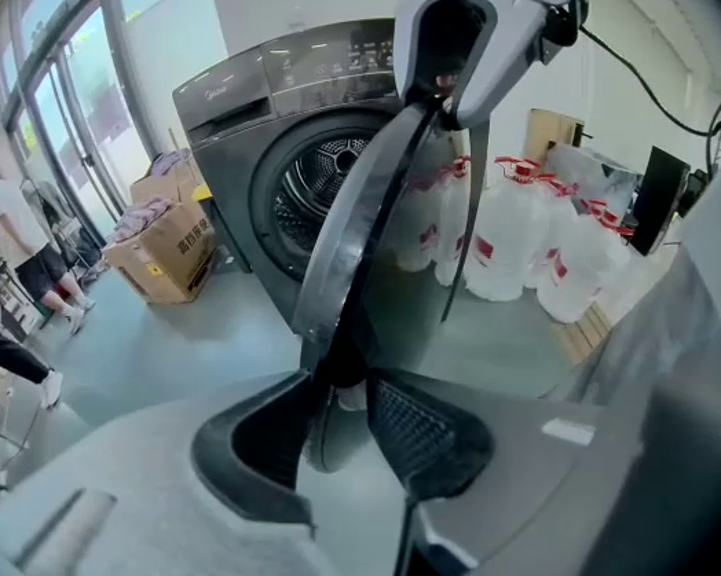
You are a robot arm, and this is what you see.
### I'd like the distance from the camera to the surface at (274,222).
17.1 inches

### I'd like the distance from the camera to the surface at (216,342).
31.1 inches

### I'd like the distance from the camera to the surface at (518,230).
23.4 inches

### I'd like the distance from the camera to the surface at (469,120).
4.2 inches

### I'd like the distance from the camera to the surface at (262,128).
10.8 inches

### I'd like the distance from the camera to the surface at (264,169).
13.2 inches

